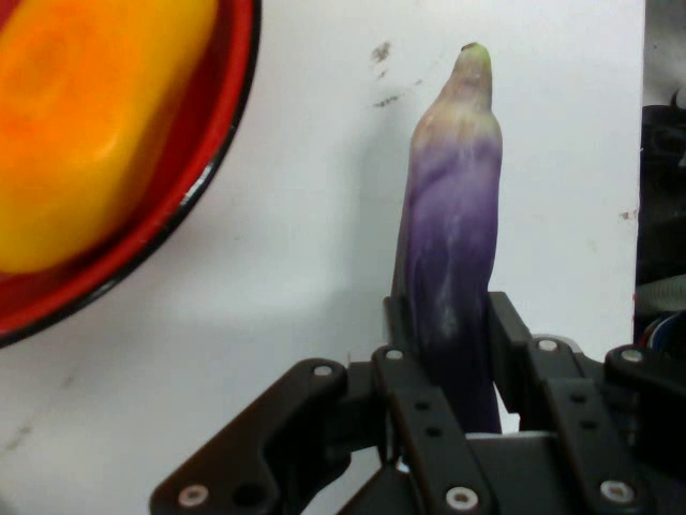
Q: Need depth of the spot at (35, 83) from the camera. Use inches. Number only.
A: 7.7
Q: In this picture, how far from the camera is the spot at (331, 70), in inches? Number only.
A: 10.2
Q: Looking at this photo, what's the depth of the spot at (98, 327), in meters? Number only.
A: 0.237
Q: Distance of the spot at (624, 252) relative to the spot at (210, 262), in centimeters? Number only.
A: 16.1
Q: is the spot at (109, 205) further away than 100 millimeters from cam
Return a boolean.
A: true
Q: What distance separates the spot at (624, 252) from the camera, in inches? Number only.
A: 10.1
